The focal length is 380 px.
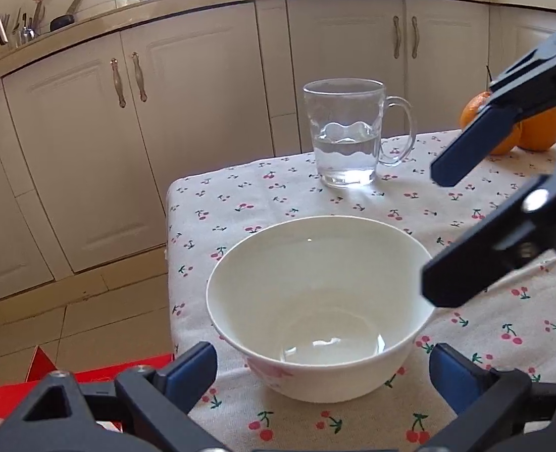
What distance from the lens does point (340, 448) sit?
146 millimetres

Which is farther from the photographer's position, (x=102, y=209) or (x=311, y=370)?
(x=102, y=209)

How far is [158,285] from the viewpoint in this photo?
1.182 meters

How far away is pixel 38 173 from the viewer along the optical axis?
0.937 m

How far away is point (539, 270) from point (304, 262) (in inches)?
6.80

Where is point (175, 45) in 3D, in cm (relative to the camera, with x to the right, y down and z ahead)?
(-28.2, -48.3, 90.0)

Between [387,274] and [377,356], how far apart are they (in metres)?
0.077

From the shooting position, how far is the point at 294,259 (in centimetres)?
21.2

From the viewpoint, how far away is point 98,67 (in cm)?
86.4

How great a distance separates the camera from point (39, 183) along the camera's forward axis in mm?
951

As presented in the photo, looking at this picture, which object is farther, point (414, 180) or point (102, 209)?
point (102, 209)

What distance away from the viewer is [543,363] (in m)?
0.160

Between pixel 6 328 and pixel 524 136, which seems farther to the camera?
pixel 6 328

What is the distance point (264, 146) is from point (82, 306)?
0.800 meters

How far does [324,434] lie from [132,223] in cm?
106.8

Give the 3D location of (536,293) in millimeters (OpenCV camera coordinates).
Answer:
(171, 42, 205)

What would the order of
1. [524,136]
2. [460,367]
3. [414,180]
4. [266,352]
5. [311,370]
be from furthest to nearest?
1. [524,136]
2. [414,180]
3. [266,352]
4. [311,370]
5. [460,367]

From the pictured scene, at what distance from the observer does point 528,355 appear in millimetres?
167

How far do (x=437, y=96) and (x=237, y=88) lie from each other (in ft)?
2.223

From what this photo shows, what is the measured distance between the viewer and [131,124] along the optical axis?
0.969 meters

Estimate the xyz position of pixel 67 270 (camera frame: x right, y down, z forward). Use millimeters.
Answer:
(-707, 132, 1109)

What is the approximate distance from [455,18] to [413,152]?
965mm

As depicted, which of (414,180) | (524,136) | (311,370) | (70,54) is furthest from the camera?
(70,54)
